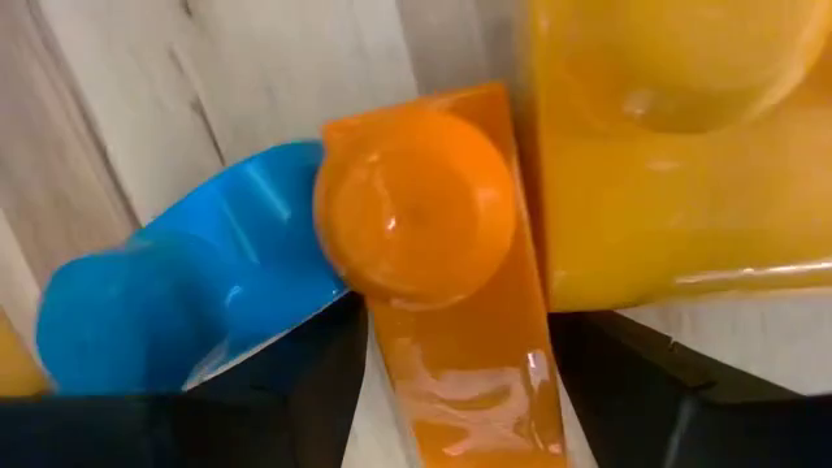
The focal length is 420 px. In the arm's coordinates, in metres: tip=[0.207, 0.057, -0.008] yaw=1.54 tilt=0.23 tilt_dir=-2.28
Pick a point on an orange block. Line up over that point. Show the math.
Orange block: pixel (423, 219)
Going straight down, the gripper lands at: (464, 306)
Gap right in the image ≈ -0.004 m
Gap up in the image ≈ 0.029 m
Image right, in the arm's axes = (cos(yaw), sin(yaw)) = (cos(1.54), sin(1.54)) = (0.031, 1.000)
Image up, in the arm's axes = (-sin(yaw), cos(yaw)) = (-1.000, 0.031)
Move = gap right × image right + gap up × image up = -0.004 × (0.031, 1.000) + 0.029 × (-1.000, 0.031) = (-0.029, -0.003) m
Target = tip + move = (0.207, 0.057) + (-0.029, -0.003) = (0.178, 0.054) m
Length of the move = √((-0.029)² + (-0.003)²) = 0.029 m
Lined up before moving (within 0.02 m)? 0.029 ≥ 0.02, so no
